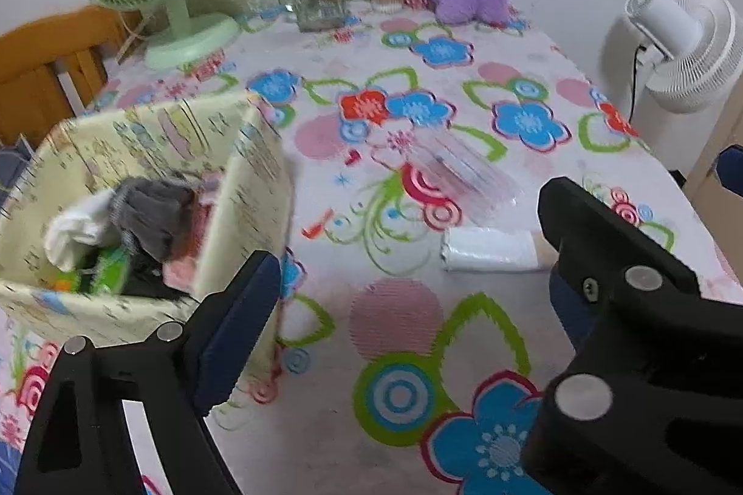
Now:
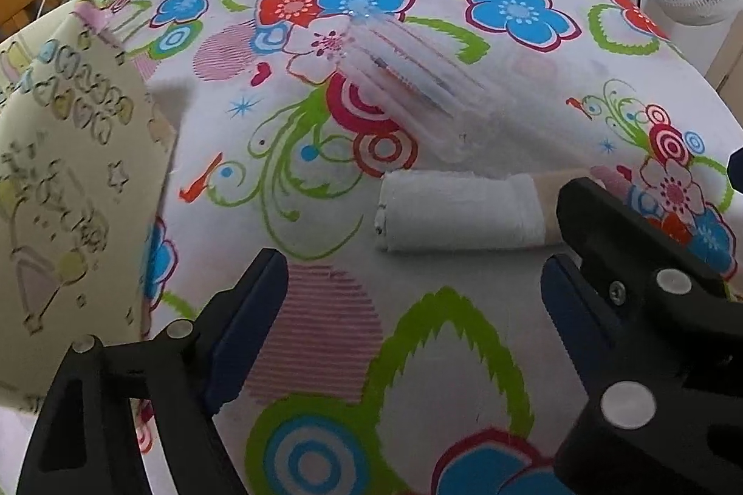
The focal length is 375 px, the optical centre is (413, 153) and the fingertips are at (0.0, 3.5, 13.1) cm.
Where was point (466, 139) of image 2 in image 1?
[494, 210]
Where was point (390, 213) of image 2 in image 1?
[450, 250]
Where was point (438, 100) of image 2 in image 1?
[476, 185]
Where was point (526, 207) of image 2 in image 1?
[528, 250]
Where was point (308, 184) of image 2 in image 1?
[394, 233]
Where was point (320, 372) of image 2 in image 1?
[406, 338]
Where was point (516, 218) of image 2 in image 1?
[523, 255]
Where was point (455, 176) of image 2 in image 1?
[488, 231]
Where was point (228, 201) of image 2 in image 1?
[342, 240]
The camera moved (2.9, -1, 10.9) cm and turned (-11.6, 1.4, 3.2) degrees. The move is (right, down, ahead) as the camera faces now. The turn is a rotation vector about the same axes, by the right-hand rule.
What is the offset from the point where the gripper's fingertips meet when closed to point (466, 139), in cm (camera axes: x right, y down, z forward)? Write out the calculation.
Same point in image 1: (494, 210)
Lens distortion: too large to triangulate
Estimated depth: about 16.6 cm
Right of the camera = (x - centre x) * depth / focal length = (466 - 413) * 16.6 / 375 = 2.3 cm
Down from the camera = (y - centre y) * depth / focal length = (139 - 153) * 16.6 / 375 = -0.6 cm
From the fingertips = (right, down, depth) - fingertips = (2.3, -0.6, 16.6) - (0.0, 3.5, 13.1) = (2.3, -4.1, 3.5) cm
Would closing now pinch that exact spot? no
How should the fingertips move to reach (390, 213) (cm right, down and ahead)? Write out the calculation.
Same point in image 1: (450, 250)
Lens distortion: small
Without the rotation = (450, 250) rotated by (11.6, -1.4, -3.2) degrees = (443, 170)
Shift in x = 443 - 390 = 53 px
Pixels from centre = 443 - 413 = 30 px
Depth = (focal length * move right - pixels from centre * move ahead) / shift = (375 * 2.9 - 30 * 10.9) / 53 = (1087.5 - 327) / 53 = 760.5 / 53 = 14.3 cm
Right of the camera = (x - centre x) * depth / focal length = (390 - 413) * 14.3 / 375 = -0.9 cm
Down from the camera = (y - centre y) * depth / focal length = (213 - 153) * 14.3 / 375 = 2.3 cm
From the fingertips = (right, down, depth) - fingertips = (-0.9, 2.3, 14.3) - (0.0, 3.5, 13.1) = (-0.9, -1.2, 1.2) cm
Would closing now pinch that exact spot? no
